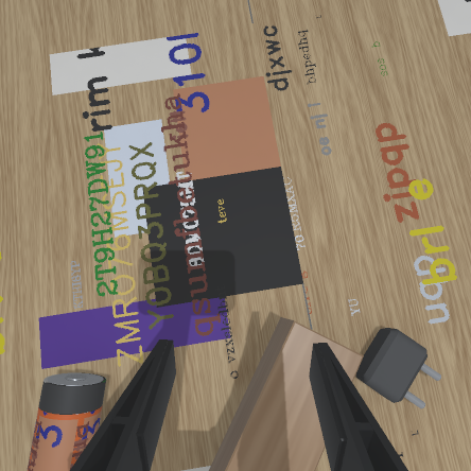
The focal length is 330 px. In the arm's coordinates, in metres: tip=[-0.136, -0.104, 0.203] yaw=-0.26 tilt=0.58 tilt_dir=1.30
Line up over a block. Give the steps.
Block: pixel (275, 426)
Going straight down, the gripper lands at: (242, 331)
Gap right in the picture ≈ 0.016 m
Gap up in the picture ≈ -0.038 m
Picture right, in the arm's axes = (cos(yaw), sin(yaw)) = (cos(-0.26), sin(-0.26)) = (0.966, -0.257)
Picture up, in the arm's axes = (-sin(yaw), cos(yaw)) = (0.257, 0.966)
Move = gap right * picture right + gap up * picture up = 0.016 * (0.966, -0.257) + (-0.038) * (0.257, 0.966) = (0.006, -0.041) m
Target = tip + move = (-0.136, -0.104) + (0.006, -0.041) = (-0.130, -0.145) m
Distance to move = sqrt(0.006^2 + (-0.041)^2) = 0.041 m
Lined up before the move (within 0.02 m)? 0.041 >= 0.02, so no
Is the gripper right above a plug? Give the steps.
Plug: pixel (394, 366)
Going straight down, the gripper lands at: (242, 331)
Gap right in the picture ≈ 0.086 m
Gap up in the picture ≈ -0.016 m
Picture right, in the arm's axes = (cos(yaw), sin(yaw)) = (cos(-0.26), sin(-0.26)) = (0.966, -0.257)
Picture up, in the arm's axes = (-sin(yaw), cos(yaw)) = (0.257, 0.966)
Move = gap right * picture right + gap up * picture up = 0.086 * (0.966, -0.257) + (-0.016) * (0.257, 0.966) = (0.079, -0.038) m
Target = tip + move = (-0.136, -0.104) + (0.079, -0.038) = (-0.057, -0.142) m
Distance to move = sqrt(0.079^2 + (-0.038)^2) = 0.088 m
Lined up (within 0.02 m)? 0.088 >= 0.02, so no
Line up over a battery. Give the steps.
Battery: pixel (62, 432)
Going straight down, the gripper lands at: (242, 331)
Gap right in the picture ≈ -0.093 m
Gap up in the picture ≈ -0.051 m
Picture right, in the arm's axes = (cos(yaw), sin(yaw)) = (cos(-0.26), sin(-0.26)) = (0.966, -0.257)
Picture up, in the arm's axes = (-sin(yaw), cos(yaw)) = (0.257, 0.966)
Move = gap right * picture right + gap up * picture up = -0.093 * (0.966, -0.257) + (-0.051) * (0.257, 0.966) = (-0.103, -0.025) m
Target = tip + move = (-0.136, -0.104) + (-0.103, -0.025) = (-0.239, -0.129) m
Distance to move = sqrt((-0.103)^2 + (-0.025)^2) = 0.106 m
Lined up before the move (within 0.02 m)? 0.106 >= 0.02, so no
